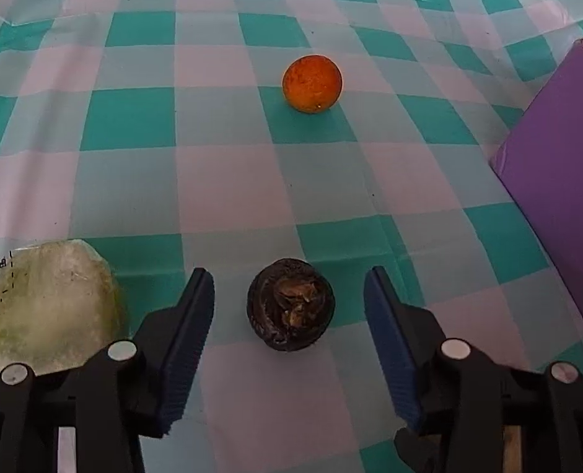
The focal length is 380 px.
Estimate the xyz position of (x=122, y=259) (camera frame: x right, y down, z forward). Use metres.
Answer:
(-0.076, 0.012, 0.161)

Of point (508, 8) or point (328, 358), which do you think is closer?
point (328, 358)

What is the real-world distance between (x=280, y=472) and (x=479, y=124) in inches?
11.63

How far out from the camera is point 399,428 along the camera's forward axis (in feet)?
0.486

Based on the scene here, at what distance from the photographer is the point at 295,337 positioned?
145 mm

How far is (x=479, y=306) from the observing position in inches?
7.50

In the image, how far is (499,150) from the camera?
9.71 inches

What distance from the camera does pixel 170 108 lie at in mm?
218

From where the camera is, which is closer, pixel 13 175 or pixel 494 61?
pixel 13 175

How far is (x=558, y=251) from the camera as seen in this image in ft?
0.696

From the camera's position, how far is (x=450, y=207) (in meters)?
0.225

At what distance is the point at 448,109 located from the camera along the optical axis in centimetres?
28.7

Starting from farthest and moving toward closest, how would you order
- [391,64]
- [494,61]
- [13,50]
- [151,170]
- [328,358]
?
[494,61]
[391,64]
[13,50]
[151,170]
[328,358]

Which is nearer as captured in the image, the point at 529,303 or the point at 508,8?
the point at 529,303

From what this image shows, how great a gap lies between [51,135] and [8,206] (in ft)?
0.173

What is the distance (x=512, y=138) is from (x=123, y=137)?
0.256m

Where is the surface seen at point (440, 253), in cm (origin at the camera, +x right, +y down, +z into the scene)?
(8.3, 1.1, 20.4)

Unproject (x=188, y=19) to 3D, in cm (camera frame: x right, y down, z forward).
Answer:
(-8.9, -18.3, 27.9)

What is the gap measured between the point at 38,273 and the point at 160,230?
66mm

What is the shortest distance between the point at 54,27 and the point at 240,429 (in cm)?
32.2

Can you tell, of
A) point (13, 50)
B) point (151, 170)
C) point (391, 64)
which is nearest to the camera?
point (151, 170)

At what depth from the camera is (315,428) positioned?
143 mm
